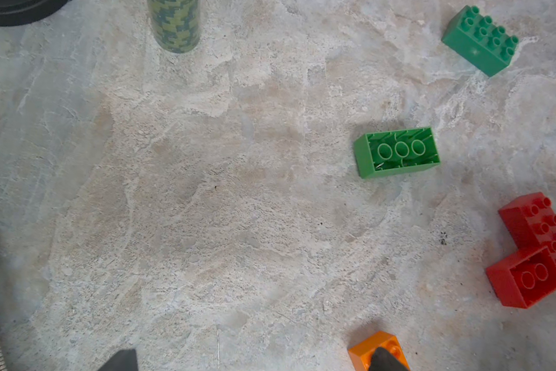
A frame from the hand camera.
If the red lego located at (530, 219) tows the orange brick located at (357, 355) behind it, which way is the pair heading in the image, right or left?
Answer:
right
To find the orange brick located at (357, 355) in the image after spotting the red lego located at (530, 219), should I look right or left?
Answer:
left
If a loop walks image rows from top to bottom, which of the orange brick located at (357, 355) or the red lego located at (530, 219) does it hit first?
Answer:
the red lego
